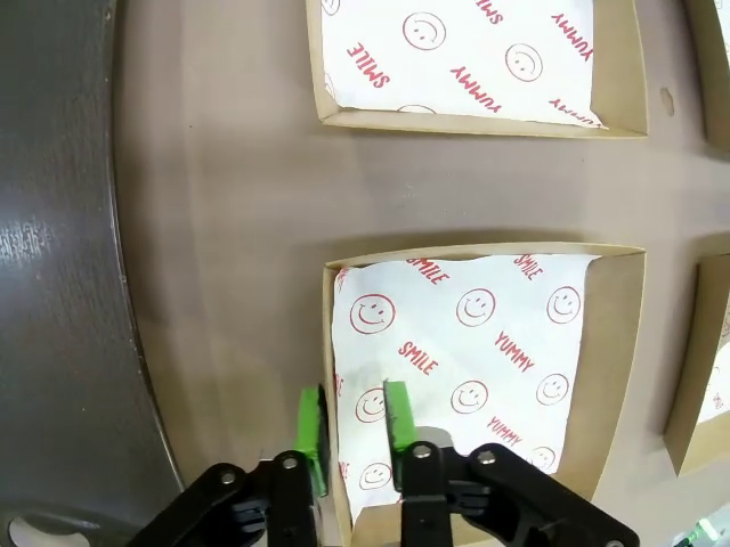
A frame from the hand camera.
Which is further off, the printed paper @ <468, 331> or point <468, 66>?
the printed paper @ <468, 331>
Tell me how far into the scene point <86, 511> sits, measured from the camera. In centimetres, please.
18.5 cm
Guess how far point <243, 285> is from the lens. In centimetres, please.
16.6 cm
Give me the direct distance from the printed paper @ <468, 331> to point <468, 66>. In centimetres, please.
11.3 cm
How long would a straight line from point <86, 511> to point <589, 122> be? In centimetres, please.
34.2 cm
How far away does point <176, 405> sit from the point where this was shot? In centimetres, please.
17.5 cm
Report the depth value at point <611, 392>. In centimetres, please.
16.7 cm
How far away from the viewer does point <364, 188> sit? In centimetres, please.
16.2 cm
